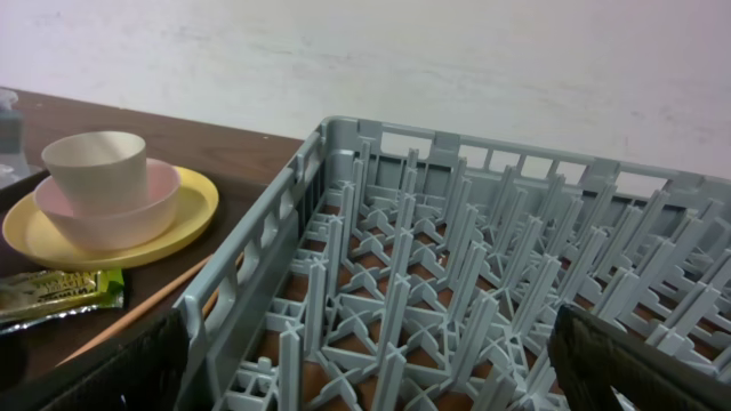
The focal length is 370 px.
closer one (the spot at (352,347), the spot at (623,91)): spot at (352,347)
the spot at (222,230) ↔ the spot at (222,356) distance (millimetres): 196
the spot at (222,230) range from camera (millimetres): 395
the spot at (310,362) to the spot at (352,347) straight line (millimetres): 34
